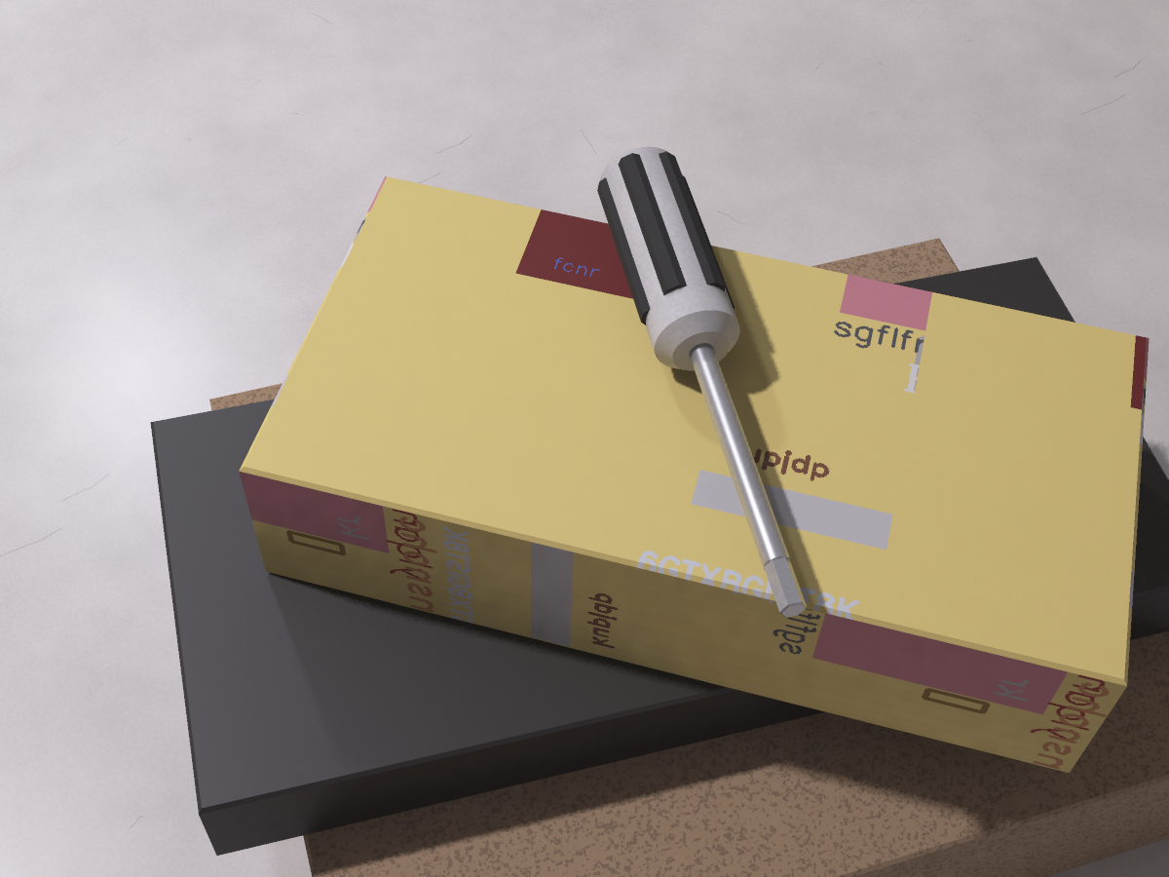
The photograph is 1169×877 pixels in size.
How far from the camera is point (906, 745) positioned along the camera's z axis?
0.34 metres

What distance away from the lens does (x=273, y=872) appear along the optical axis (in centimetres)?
36.4

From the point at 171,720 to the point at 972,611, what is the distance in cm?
20.7

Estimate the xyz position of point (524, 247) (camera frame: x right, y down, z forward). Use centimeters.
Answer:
(-1.3, -4.2, 33.7)

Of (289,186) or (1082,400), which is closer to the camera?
(1082,400)

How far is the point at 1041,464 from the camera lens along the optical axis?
0.31m

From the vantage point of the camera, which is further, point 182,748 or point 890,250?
point 890,250

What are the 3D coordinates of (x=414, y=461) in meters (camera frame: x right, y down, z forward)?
(-0.033, 0.004, 0.302)

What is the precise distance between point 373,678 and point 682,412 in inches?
3.31

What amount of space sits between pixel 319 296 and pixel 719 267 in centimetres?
18.6

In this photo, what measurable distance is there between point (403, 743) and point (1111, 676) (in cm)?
13.6

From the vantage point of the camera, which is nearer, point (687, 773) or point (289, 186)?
point (687, 773)

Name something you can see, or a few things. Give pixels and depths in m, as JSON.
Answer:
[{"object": "screwdriver", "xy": [690, 322], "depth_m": 0.303}]

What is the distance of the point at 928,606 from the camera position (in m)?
0.29

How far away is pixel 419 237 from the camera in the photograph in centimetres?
33.8

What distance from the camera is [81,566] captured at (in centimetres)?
41.3

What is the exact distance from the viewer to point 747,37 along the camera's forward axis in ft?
1.81

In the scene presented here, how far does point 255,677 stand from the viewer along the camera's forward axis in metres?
0.32
